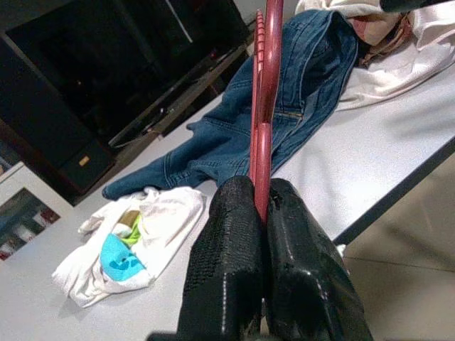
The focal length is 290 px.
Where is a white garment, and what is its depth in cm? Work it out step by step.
Pixel: (171, 213)
Opposite edges: (79, 305), (164, 191)
Apparent span = √((164 − 79)² + (305 − 191)²) = 142 px
Physical span ≈ 19.9 cm
Distance from the camera = focal length × physical span / apparent span = 290 × 19.9 / 142 = 40.6 cm
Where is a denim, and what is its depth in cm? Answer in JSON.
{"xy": [320, 40], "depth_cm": 40.7}
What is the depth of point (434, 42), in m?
0.352
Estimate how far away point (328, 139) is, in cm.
38.7
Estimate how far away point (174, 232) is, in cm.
39.7
